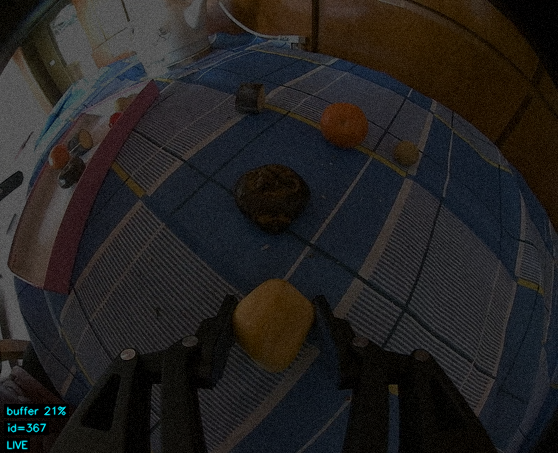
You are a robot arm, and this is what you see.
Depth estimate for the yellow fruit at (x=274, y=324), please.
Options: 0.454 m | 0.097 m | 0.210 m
0.097 m
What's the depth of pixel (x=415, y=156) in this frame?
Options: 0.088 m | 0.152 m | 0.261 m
0.152 m
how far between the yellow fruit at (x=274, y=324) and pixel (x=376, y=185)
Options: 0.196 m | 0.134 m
0.134 m
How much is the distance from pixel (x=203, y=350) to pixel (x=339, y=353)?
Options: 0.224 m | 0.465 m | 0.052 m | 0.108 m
0.052 m
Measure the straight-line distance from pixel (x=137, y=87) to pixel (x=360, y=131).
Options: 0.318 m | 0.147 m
0.318 m
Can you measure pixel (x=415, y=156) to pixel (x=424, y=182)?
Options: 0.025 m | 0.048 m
0.025 m
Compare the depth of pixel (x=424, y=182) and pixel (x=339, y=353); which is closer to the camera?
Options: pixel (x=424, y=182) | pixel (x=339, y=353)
pixel (x=339, y=353)
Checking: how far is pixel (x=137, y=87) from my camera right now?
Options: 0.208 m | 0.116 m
0.208 m
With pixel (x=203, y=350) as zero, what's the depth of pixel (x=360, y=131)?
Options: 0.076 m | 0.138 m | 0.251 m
0.076 m
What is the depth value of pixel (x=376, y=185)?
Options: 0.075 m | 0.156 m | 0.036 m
0.156 m
